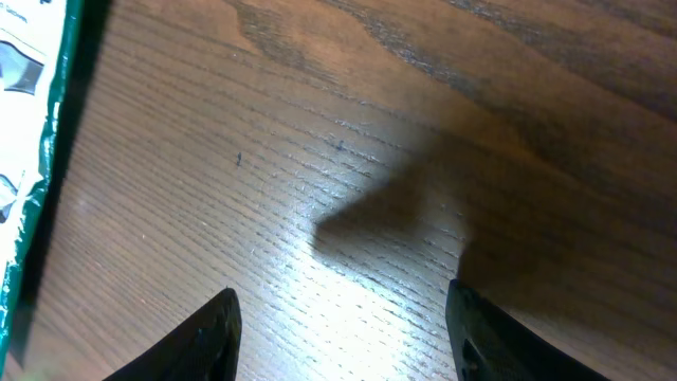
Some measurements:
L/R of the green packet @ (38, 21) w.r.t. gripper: left
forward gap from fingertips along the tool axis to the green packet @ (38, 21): 0.06 meters
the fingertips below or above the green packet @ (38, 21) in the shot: below
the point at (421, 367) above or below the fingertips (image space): below
